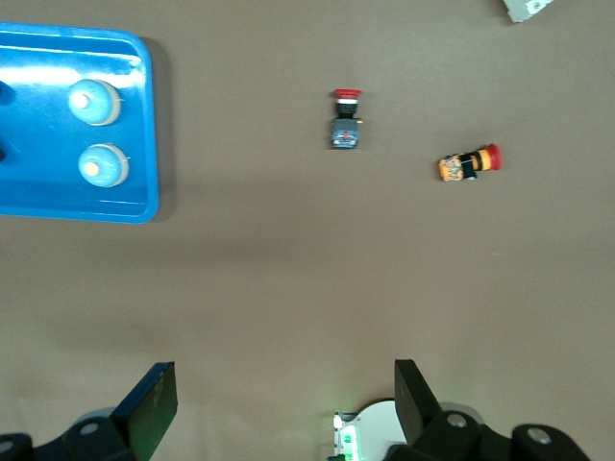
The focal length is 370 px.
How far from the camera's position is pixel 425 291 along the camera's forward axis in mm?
605

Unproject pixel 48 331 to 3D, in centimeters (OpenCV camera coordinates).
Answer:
(-46.8, 17.9, 66.0)

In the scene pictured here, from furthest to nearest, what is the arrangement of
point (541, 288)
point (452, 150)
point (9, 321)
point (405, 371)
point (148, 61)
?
point (9, 321) > point (541, 288) > point (452, 150) > point (148, 61) > point (405, 371)

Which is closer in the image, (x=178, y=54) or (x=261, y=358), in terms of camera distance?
(x=178, y=54)

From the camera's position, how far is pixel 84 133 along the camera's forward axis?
54.8 centimetres

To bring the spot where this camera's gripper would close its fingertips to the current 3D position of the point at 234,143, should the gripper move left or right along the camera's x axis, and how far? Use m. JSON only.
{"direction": "left", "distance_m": 0.099}

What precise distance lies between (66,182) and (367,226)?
0.472 meters

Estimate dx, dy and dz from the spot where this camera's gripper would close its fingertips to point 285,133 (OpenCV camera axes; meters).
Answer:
(-0.024, -0.202, 0.375)

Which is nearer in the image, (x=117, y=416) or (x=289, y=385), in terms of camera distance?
(x=117, y=416)

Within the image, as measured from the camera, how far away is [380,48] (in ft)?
1.640

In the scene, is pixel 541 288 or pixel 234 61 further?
pixel 541 288

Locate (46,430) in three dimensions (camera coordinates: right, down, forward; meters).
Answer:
(-0.521, 0.394, 0.731)

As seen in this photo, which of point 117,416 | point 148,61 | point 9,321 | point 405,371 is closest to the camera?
point 117,416

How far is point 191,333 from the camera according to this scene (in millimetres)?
647

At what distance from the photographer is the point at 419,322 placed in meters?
0.622

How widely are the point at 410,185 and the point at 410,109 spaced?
108 millimetres

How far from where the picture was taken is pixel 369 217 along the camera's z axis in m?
0.571

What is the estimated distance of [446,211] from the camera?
56.3 cm

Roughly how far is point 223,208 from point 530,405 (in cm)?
64.2

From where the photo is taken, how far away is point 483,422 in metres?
0.678

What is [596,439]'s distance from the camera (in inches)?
26.71

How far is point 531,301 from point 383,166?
1.093 feet

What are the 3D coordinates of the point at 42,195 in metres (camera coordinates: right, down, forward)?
(-0.422, -0.058, 0.582)

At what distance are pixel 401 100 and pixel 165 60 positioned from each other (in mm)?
334

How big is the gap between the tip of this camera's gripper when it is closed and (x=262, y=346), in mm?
510

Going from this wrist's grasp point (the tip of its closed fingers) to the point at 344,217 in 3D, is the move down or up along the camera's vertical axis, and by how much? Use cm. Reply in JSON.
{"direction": "up", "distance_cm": 8.2}

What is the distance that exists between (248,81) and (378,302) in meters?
0.394
